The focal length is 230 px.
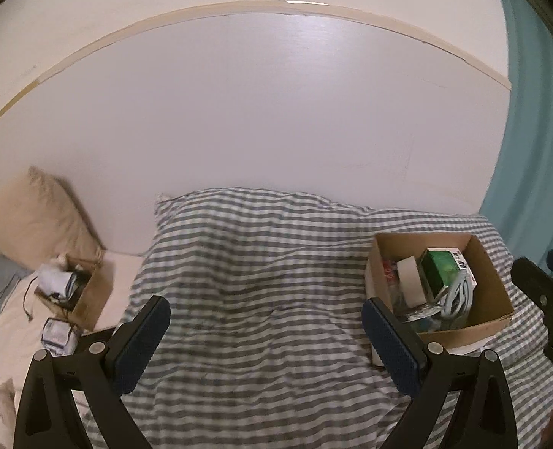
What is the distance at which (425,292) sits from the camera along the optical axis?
0.32 m

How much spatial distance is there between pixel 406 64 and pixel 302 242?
1.386 feet

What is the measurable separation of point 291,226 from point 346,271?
0.13m

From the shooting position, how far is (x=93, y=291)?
1.396ft

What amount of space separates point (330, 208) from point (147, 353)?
42.9 centimetres

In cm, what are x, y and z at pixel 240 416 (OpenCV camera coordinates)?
(-3.8, 21.9, 19.9)

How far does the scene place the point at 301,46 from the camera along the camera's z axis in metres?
0.33

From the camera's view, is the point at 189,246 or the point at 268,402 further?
the point at 189,246

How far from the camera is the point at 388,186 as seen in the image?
1.608 ft

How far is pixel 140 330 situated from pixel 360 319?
1.152 ft

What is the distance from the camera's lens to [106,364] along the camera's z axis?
2.05 inches

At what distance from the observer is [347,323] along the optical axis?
33.8 cm

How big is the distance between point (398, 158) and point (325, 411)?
1.592ft

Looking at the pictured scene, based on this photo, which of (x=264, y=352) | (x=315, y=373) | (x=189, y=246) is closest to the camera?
(x=315, y=373)

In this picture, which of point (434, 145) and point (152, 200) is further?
point (152, 200)

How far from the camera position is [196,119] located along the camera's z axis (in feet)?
1.35

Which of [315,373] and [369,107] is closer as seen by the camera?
[315,373]

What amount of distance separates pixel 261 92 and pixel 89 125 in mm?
422

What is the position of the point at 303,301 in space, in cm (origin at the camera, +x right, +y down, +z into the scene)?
(4.6, 12.7, 37.5)

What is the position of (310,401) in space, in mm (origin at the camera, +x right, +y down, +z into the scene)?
(43, 211, 221)

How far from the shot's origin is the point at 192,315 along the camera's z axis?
0.33 metres

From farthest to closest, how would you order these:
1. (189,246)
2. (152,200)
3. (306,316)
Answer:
(152,200) > (189,246) > (306,316)

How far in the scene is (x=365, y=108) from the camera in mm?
394
